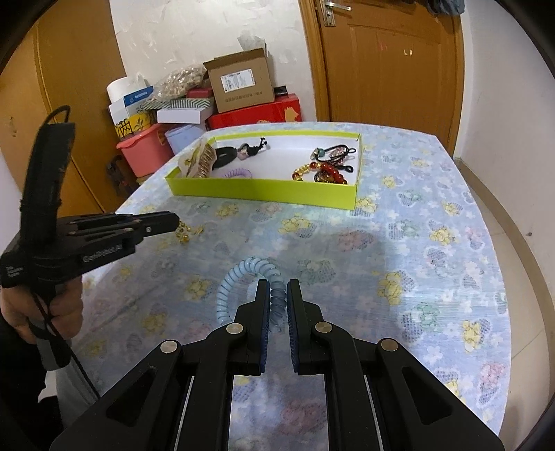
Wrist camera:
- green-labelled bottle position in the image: no green-labelled bottle in view
- green tray (x, y): (263, 190)
- pixel (272, 213) camera depth: 9.5 in
